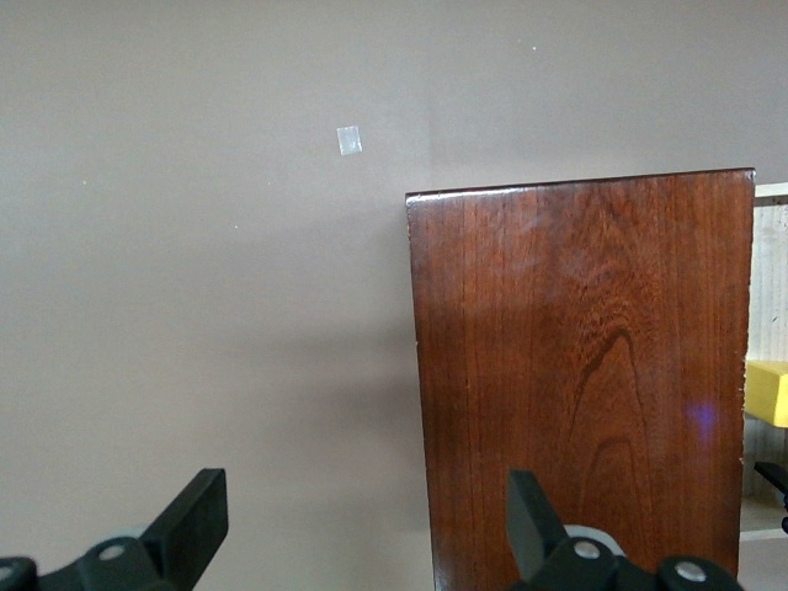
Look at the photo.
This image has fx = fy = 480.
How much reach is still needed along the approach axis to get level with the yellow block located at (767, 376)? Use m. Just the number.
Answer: 0.261
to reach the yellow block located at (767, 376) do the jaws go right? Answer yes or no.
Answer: yes
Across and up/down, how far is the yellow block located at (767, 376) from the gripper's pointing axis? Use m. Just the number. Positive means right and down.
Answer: 0.344, 0.029
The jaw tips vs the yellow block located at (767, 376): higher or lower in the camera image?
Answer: lower
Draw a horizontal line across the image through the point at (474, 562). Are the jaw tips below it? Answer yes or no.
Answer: no
